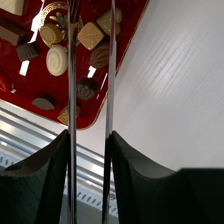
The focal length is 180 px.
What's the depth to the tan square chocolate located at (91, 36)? 0.203 metres.
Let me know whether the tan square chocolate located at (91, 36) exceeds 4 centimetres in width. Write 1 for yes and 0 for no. 0
